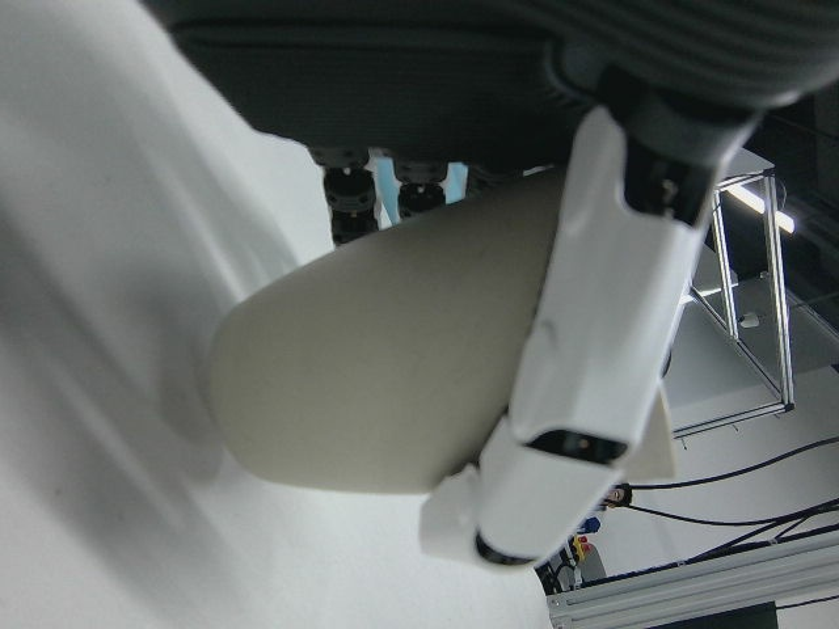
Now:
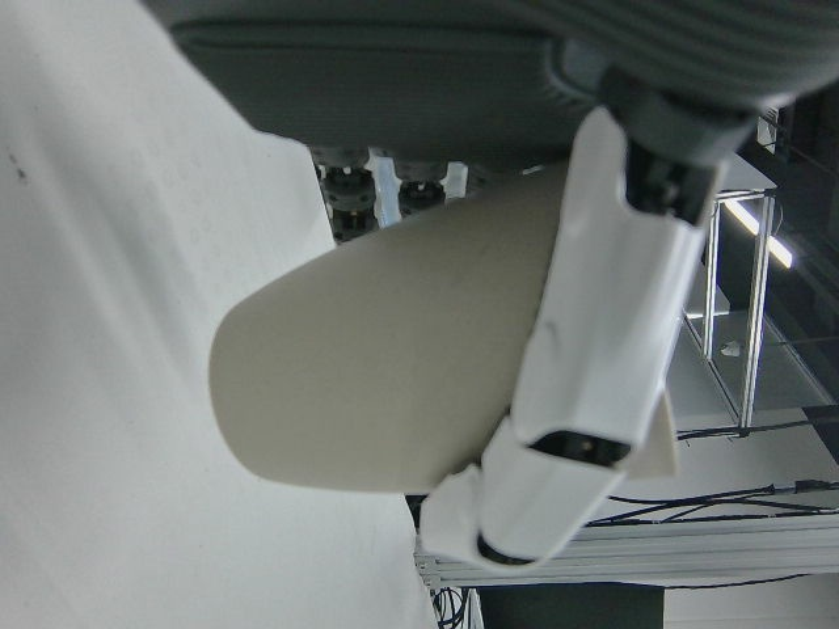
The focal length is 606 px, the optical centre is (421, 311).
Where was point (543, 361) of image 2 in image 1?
moved
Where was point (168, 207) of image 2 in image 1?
hidden
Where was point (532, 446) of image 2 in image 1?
on the gripper
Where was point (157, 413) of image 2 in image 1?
[416, 587]
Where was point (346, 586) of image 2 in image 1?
out of view
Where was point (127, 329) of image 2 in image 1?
[387, 523]
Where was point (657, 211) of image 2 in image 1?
on the gripper
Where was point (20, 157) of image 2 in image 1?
hidden
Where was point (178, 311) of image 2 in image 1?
hidden
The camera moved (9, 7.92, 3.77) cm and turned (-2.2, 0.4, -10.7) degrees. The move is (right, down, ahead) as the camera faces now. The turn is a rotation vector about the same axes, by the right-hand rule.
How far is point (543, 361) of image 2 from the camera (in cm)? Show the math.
In image 1: it moved, so can't triangulate
Estimated depth ~ 8.7 cm
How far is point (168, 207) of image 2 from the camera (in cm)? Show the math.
In image 1: hidden, so can't triangulate
Estimated depth ~ 30.1 cm
